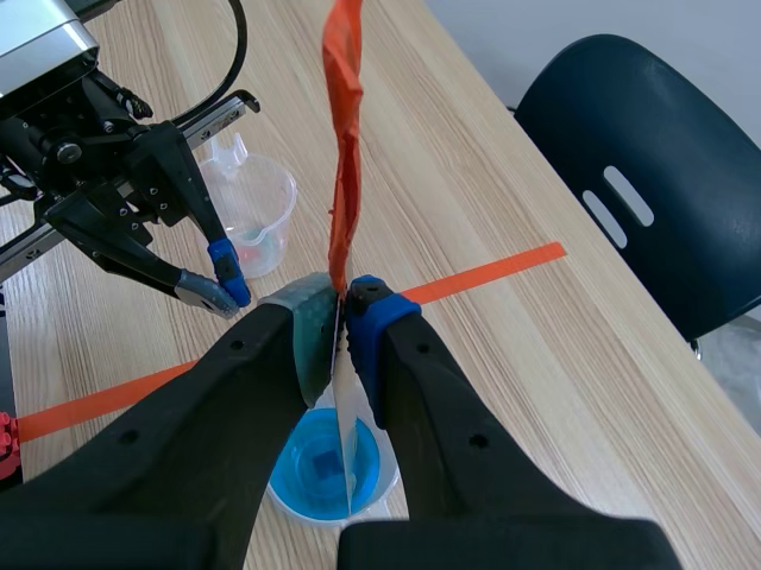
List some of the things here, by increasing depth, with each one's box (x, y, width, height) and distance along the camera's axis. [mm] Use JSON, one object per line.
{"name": "clear plastic cup", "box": [268, 387, 130, 139], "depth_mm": 353}
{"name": "clear plastic cup", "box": [200, 133, 97, 145], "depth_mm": 492}
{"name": "dark blue chair", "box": [515, 36, 246, 305], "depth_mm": 629}

